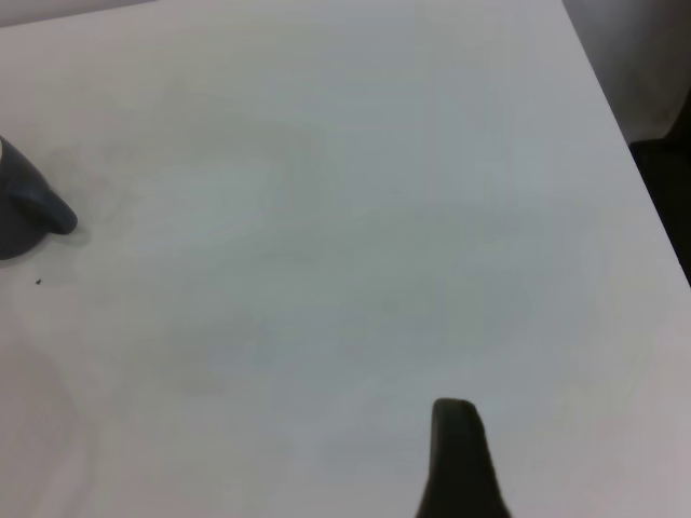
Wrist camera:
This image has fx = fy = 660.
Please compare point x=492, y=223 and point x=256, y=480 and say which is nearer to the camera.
Point x=256, y=480
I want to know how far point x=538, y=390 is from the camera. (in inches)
18.4 in
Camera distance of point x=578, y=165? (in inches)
22.1 in
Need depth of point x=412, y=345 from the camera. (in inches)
19.3 in
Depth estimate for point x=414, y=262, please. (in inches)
20.7 in
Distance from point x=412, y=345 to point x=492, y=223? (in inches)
5.0 in
